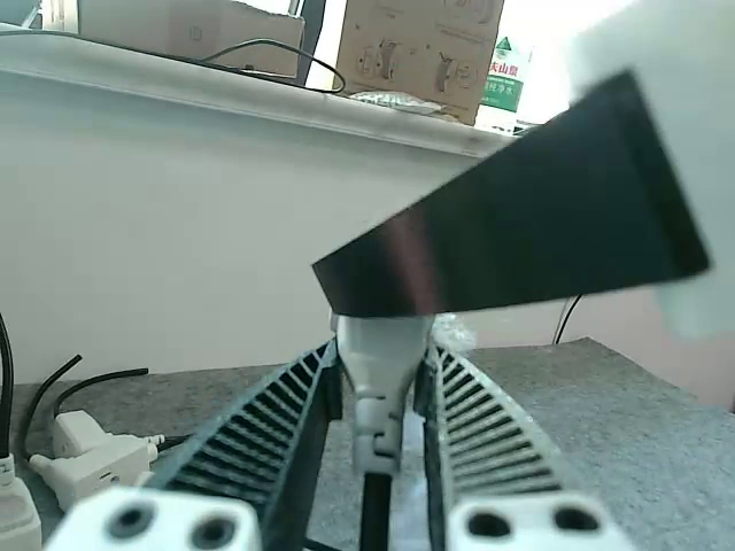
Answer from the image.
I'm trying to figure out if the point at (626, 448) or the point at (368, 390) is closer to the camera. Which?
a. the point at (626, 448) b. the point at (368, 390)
b
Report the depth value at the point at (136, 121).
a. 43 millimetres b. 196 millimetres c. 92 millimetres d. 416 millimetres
d
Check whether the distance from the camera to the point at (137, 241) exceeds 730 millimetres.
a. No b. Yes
a
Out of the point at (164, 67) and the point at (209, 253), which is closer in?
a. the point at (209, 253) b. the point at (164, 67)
b
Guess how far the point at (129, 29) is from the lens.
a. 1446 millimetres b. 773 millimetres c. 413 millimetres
c
